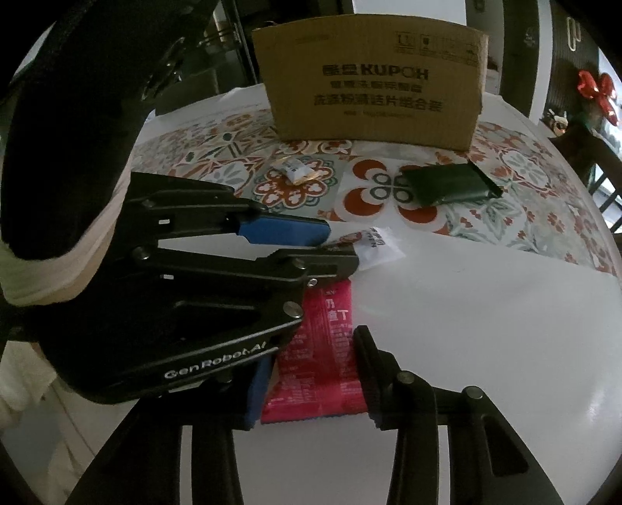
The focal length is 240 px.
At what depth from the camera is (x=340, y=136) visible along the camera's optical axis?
0.242 m

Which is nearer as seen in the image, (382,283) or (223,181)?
(382,283)

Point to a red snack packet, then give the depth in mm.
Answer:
(327, 350), 102 mm

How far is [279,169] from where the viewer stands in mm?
219

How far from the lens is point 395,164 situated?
8.20 inches

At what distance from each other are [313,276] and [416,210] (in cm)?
11.2

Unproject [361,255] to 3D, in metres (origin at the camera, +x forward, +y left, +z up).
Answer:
(0.140, -0.027, 0.007)

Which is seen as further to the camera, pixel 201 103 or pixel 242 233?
pixel 201 103

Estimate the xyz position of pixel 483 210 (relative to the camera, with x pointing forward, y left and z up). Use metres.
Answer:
(0.163, -0.143, 0.049)

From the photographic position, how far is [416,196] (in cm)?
17.1

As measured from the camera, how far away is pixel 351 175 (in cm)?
20.6

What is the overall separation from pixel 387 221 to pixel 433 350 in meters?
0.097

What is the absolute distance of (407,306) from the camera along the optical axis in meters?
0.131

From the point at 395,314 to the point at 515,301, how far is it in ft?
0.290

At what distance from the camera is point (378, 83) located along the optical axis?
175 mm

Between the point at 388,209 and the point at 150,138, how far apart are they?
0.688 meters

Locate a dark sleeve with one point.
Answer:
(58,155)

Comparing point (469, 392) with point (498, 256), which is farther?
point (498, 256)

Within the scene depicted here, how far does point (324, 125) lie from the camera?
0.233 metres
